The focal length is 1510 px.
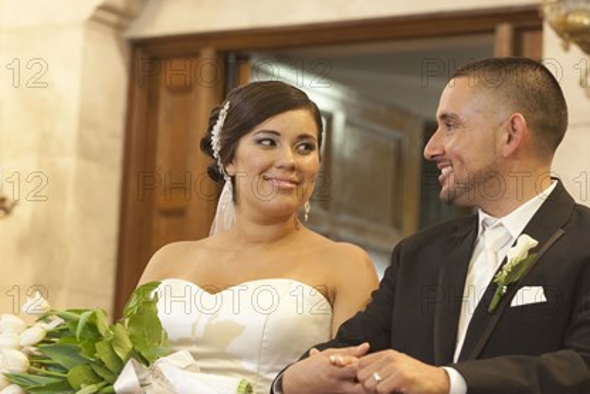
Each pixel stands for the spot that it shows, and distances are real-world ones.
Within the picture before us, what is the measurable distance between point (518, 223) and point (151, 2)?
5171 mm

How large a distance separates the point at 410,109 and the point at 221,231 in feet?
18.9

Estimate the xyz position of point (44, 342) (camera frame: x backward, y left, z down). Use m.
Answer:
(-3.47, 0.58, 0.33)

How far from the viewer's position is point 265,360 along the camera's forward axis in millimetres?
4682

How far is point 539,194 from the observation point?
3567mm

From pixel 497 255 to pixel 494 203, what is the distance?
12cm

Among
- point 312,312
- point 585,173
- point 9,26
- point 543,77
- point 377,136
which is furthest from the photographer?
point 377,136

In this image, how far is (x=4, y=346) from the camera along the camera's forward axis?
343cm

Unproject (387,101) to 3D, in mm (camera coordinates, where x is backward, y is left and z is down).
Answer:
(-10711, -656, -676)

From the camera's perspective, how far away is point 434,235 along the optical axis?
3.72 metres

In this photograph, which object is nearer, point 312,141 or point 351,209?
point 312,141

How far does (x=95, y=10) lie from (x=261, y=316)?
12.7 feet

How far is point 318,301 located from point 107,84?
3.95 metres

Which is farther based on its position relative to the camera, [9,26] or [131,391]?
[9,26]

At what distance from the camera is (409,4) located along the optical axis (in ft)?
25.2

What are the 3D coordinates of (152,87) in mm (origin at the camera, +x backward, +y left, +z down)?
(-8512, 801, -618)

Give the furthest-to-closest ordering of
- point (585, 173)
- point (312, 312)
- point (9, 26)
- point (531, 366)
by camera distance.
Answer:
1. point (9, 26)
2. point (585, 173)
3. point (312, 312)
4. point (531, 366)

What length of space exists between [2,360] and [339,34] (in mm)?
4846

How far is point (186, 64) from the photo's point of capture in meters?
8.38

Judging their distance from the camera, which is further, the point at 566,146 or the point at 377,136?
the point at 377,136

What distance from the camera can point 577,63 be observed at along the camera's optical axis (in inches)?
271

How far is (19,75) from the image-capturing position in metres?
8.27

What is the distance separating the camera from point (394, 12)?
7.71 m
